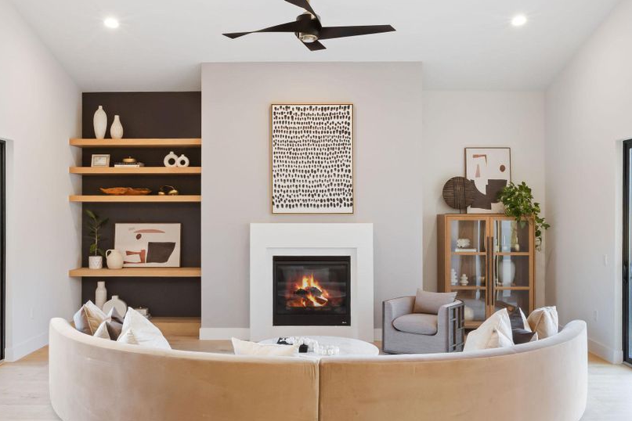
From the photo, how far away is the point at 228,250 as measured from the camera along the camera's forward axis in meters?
5.63

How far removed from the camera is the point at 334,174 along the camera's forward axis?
5.61 m

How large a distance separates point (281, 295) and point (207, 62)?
8.56ft

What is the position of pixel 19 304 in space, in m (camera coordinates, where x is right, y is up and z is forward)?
(-2.78, -0.89, 4.87)

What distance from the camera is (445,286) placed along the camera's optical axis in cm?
592

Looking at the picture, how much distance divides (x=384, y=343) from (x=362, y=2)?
3.14 meters

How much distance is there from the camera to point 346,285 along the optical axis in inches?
221

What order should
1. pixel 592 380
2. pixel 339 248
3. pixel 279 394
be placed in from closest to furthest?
1. pixel 279 394
2. pixel 592 380
3. pixel 339 248

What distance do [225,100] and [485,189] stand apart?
3.20 metres

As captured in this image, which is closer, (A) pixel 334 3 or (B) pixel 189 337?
(A) pixel 334 3

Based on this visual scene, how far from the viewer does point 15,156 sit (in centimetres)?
479

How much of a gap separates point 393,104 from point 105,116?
327cm

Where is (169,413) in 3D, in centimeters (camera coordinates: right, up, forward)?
(-75, -104, 266)

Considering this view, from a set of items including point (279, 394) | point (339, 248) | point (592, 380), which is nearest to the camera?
point (279, 394)

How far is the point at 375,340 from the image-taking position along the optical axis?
5569 millimetres

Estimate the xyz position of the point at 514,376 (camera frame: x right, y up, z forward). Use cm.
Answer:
(104, -87, 276)

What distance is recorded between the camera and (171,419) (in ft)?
8.71

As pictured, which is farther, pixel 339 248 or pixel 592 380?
pixel 339 248

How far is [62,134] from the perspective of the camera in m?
5.74

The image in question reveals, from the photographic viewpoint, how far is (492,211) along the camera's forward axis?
6.25 metres

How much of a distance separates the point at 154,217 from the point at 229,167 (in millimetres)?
1315

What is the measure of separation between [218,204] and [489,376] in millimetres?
3629
